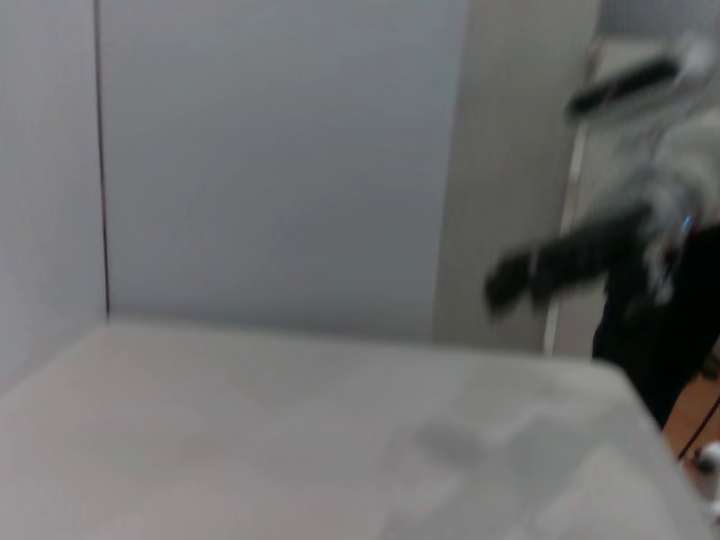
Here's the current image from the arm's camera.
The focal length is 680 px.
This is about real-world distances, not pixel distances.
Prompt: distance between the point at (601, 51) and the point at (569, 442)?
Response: 1.293 meters

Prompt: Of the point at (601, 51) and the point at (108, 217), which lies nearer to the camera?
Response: the point at (108, 217)

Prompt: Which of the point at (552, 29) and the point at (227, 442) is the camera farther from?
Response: the point at (552, 29)

